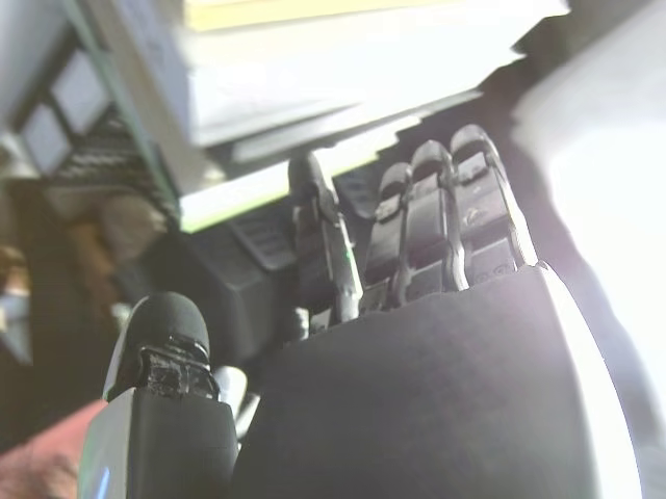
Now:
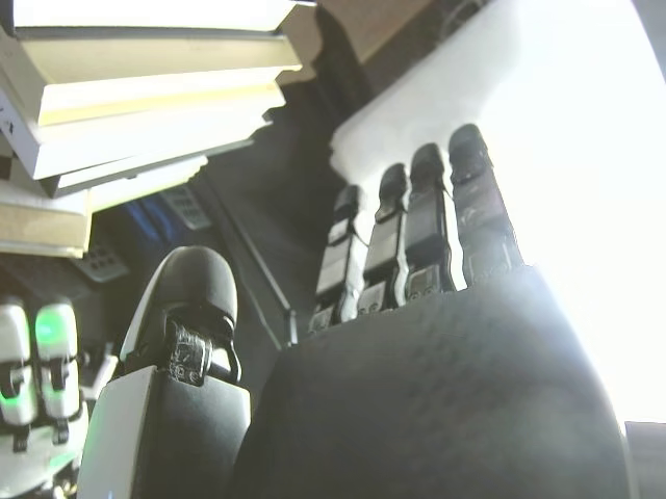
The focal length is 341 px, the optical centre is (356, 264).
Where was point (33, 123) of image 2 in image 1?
[185, 26]
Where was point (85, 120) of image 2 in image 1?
[274, 24]
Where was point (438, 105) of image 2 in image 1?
out of view
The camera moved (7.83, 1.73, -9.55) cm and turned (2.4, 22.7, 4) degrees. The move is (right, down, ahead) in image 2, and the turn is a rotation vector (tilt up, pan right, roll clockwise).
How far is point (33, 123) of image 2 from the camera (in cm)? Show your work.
Match in image 1: (185, 26)
Lens distortion: too large to triangulate
Depth ≈ 15.4 cm
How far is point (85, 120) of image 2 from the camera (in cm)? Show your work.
Match in image 1: (274, 24)
Lens distortion: small
Without the rotation = (274, 24) rotated by (-2.4, -22.7, -4) degrees = (91, 9)
Parallax in y = 9 - 120 = -111 px
Pixels from centre = 9 - 264 = -255 px
Depth = (focal length * move down - pixels from centre * move ahead) / parallax = (341 * 1.73 - (-255) * (-9.55)) / (-111) = (589.93 - 2435.25) / (-111) = -1845.32 / (-111) = 16.6 cm
